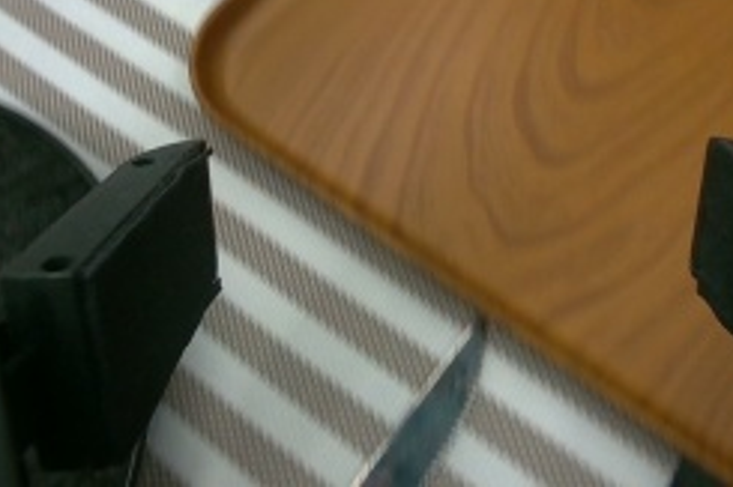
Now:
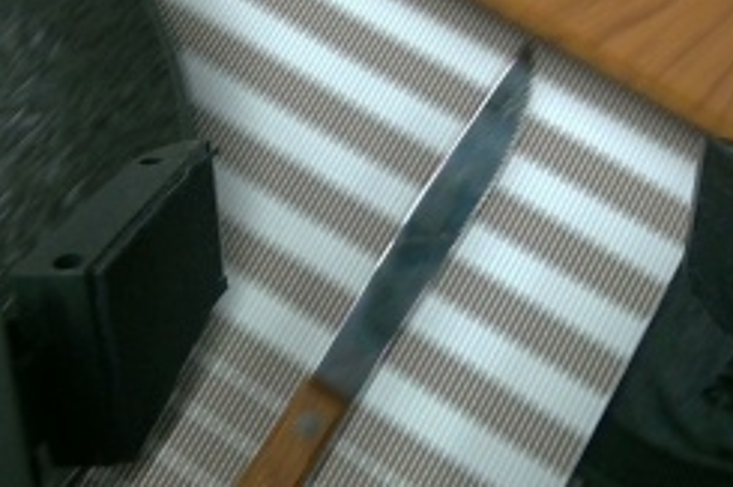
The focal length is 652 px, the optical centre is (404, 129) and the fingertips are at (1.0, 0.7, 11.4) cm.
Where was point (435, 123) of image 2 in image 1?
[388, 390]
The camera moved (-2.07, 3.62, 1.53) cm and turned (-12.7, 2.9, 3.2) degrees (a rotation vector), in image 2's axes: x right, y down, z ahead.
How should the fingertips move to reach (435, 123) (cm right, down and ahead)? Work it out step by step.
Match in image 1: (388, 390)
Lens distortion: small
Corrected for the turn = (388, 390) rotated by (12.7, -2.9, -3.2) degrees = (367, 235)
Parallax in y = 235 − 123 = 112 px
Pixels from centre = 235 − 129 = 106 px
Depth = (focal length × move down − pixels from centre × move ahead) / parallax = (652 × 3.62 − 106 × 1.53) / 112 = (2360.24 − 162.18) / 112 = 2198.06 / 112 = 19.6 cm
Right of the camera = (x − centre x) × depth / focal length = (435 − 404) × 19.6 / 652 = 0.9 cm
Down from the camera = (y − centre y) × depth / focal length = (123 − 129) × 19.6 / 652 = -0.2 cm
Offset = (right, down, depth) − fingertips = (0.9, -0.2, 19.6) − (1.0, 0.7, 11.4) = (-0.1, -0.9, 8.2) cm
Between the fingers? no
